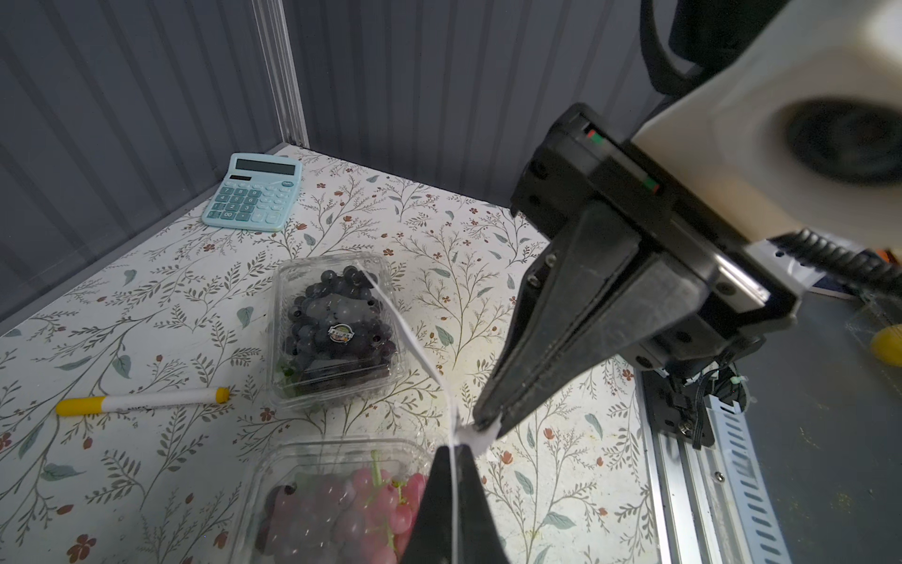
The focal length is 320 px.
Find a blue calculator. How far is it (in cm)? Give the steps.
Pixel: (255, 198)
Endpoints: (218, 188), (297, 196)
Apparent span = √((297 − 218)² + (196 − 188)²) = 79 px
Actual span ≈ 12.4 cm
Distance = focal length × actual span ÷ apparent span = 320 × 12.4 ÷ 79 = 50.2 cm
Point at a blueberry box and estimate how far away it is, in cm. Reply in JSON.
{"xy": [336, 355], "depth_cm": 31.0}
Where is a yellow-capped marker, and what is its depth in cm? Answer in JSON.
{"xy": [80, 406], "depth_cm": 29.7}
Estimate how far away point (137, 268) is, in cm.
42.1
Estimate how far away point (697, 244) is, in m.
0.102
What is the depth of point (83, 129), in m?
0.394
